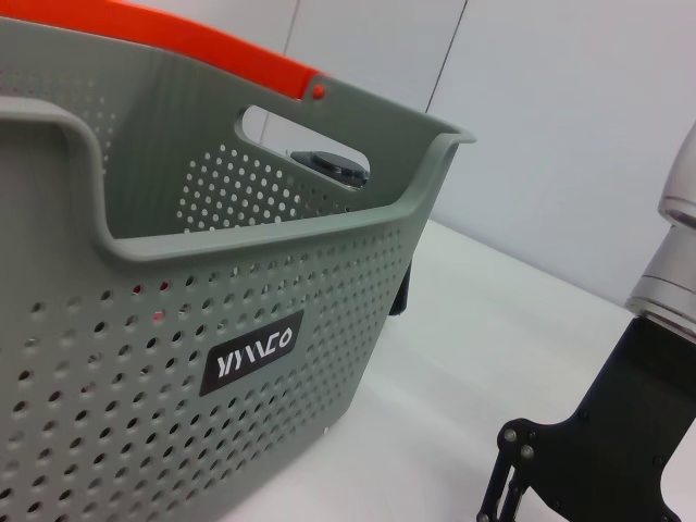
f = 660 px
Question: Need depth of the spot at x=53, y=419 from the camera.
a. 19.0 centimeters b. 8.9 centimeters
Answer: a

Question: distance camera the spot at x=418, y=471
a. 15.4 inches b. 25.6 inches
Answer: a

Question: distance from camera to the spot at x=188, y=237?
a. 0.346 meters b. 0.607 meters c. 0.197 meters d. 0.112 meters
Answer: c

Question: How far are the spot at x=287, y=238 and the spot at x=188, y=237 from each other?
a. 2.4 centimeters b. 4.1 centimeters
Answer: b

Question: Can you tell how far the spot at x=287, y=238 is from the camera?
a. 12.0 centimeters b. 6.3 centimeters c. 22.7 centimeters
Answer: c

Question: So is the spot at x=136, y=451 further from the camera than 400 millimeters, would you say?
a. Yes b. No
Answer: b

